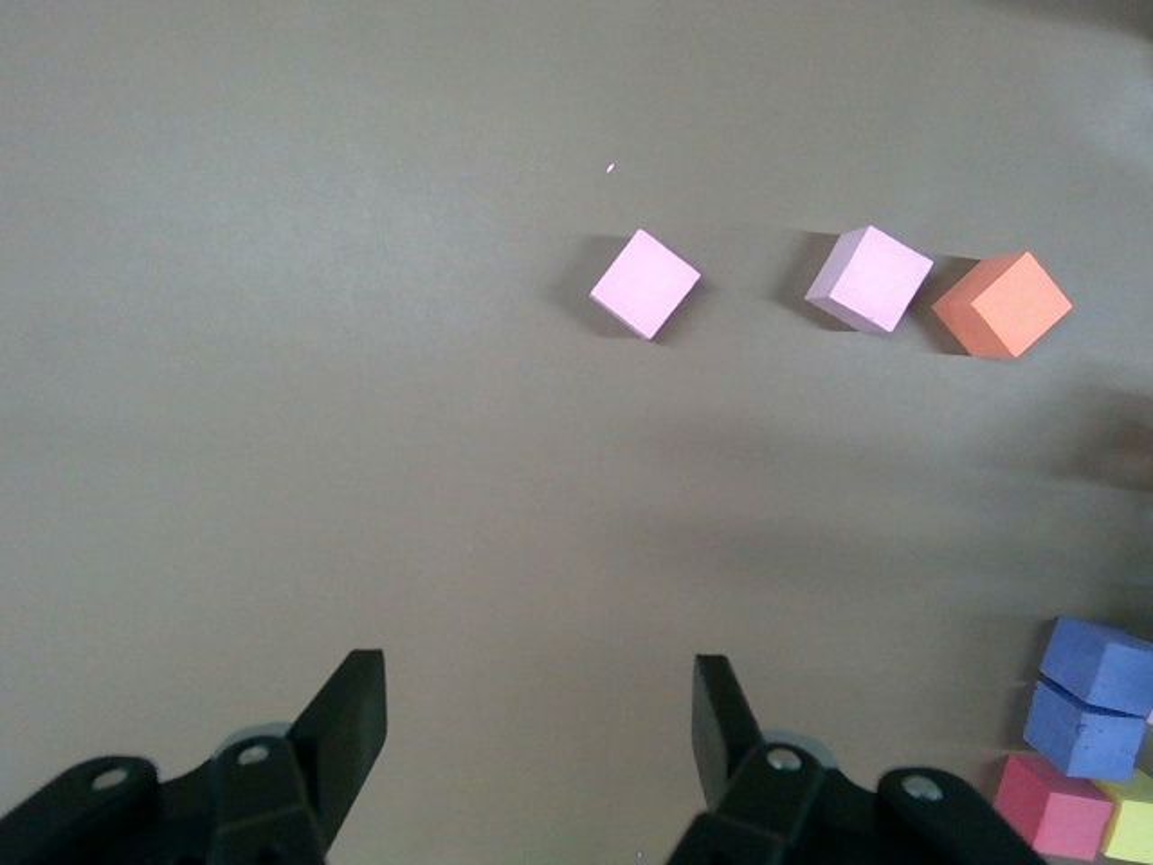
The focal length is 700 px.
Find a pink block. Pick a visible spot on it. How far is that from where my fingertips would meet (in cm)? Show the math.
Where the fingertips would meet: pixel (538, 704), depth: about 16.4 cm
Pink block: pixel (645, 283), depth: about 54.1 cm
Ahead = object depth - fingertip depth = 54.1 - 16.4 = 37.7 cm
Right of the fingertips: about 6.0 cm
Down from the fingertips: about -18.3 cm
Straight-line distance = sqrt(ahead^2 + right^2 + down^2) = sqrt(37.7^2 + 6.0^2 + (-18.3)^2) = 42.3 cm
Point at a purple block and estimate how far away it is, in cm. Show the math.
Pixel: (871, 278)
Opposite edges: (828, 256), (909, 304)
Size in pixels = sqrt((909 - 828)^2 + (304 - 256)^2) = 94 px
Actual size: about 7.6 cm
Distance = focal length * actual size / size in pixels = 700 * 7.6 / 94 = 56.6 cm
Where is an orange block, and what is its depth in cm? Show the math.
Pixel: (1006, 301)
Opposite edges: (972, 271), (1034, 341)
Size in pixels = sqrt((1034 - 972)^2 + (341 - 271)^2) = 94 px
Actual size: about 7.8 cm
Distance = focal length * actual size / size in pixels = 700 * 7.8 / 94 = 58.1 cm
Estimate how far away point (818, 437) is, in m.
0.626
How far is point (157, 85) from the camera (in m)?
0.567
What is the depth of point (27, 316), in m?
0.591
